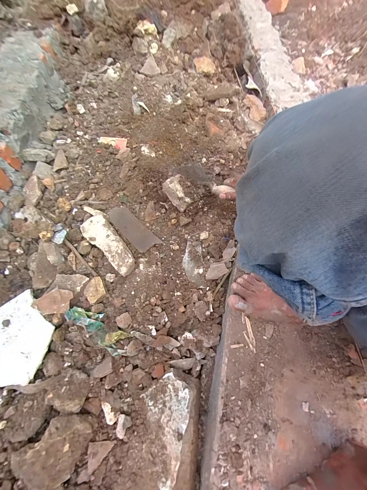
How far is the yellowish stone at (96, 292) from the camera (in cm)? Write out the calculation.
Opposite edges: (89, 281), (101, 300)
True size: about 5.2 cm
Size in the image = sqrt((101 - 89)^2 + (300 - 281)^2) = 22 px
Focal length: about 210 px
Depth = focal length * true size / size in the image = 210 * 5.2 / 22 = 49.6 cm
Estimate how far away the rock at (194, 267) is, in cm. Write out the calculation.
Opposite edges: (194, 241), (197, 287)
True size: about 11.7 cm
Size in the image = sqrt((197 - 194)^2 + (287 - 241)^2) = 46 px
Depth = focal length * true size / size in the image = 210 * 11.7 / 46 = 53.4 cm
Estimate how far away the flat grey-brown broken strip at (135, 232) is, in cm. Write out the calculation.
Opposite edges: (110, 209), (150, 248)
True size: about 14.3 cm
Size in the image = sqrt((150 - 110)^2 + (248 - 209)^2) = 56 px
Depth = focal length * true size / size in the image = 210 * 14.3 / 56 = 53.6 cm
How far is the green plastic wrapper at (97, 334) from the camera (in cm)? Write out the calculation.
Opposite edges: (68, 310), (126, 354)
True size: about 15.2 cm
Size in the image = sqrt((126 - 68)^2 + (354 - 310)^2) = 73 px
Depth = focal length * true size / size in the image = 210 * 15.2 / 73 = 43.7 cm
